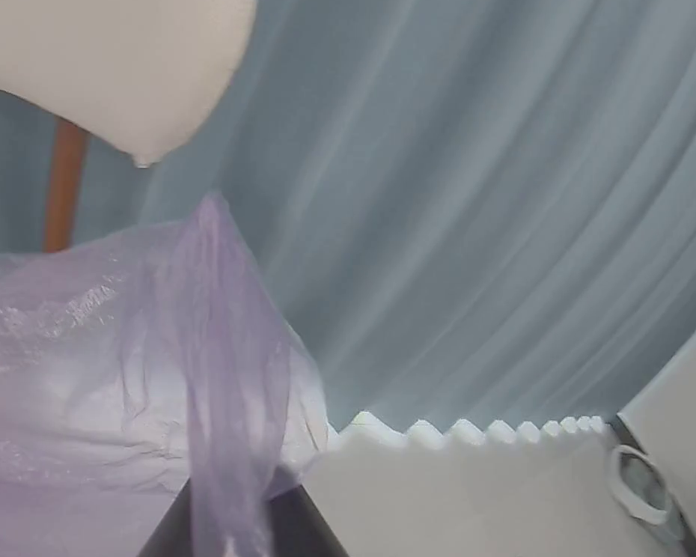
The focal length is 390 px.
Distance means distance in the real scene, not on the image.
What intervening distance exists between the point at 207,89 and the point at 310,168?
27.4 cm

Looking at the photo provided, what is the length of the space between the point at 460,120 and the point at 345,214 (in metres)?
0.217

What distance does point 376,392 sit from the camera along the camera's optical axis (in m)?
0.875

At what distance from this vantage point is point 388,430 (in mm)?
1087

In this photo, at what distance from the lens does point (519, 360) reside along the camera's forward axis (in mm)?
1026

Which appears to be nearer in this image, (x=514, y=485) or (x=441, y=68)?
(x=441, y=68)

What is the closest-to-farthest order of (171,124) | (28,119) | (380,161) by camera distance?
(171,124)
(28,119)
(380,161)

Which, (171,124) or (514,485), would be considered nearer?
(171,124)

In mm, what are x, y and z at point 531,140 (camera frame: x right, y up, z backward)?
(313, 219, -616)

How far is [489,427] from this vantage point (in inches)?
53.35

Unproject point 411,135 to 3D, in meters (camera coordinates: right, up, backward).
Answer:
(0.093, 0.194, -0.525)

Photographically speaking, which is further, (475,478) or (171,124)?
(475,478)

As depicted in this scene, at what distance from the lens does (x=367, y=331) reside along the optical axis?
0.837m

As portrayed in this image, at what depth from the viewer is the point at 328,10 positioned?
369 mm

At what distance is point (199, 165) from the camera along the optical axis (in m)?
0.433

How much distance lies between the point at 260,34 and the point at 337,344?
484 mm

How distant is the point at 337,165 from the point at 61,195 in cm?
31.6

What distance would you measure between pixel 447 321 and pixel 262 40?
1.944ft

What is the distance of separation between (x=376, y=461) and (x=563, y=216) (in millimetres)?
714

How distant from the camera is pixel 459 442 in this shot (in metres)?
1.212

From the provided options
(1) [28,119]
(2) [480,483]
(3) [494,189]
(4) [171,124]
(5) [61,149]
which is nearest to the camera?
(4) [171,124]

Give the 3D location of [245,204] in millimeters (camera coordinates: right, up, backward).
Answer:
(-131, 97, -487)

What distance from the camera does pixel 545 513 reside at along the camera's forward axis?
114.7cm
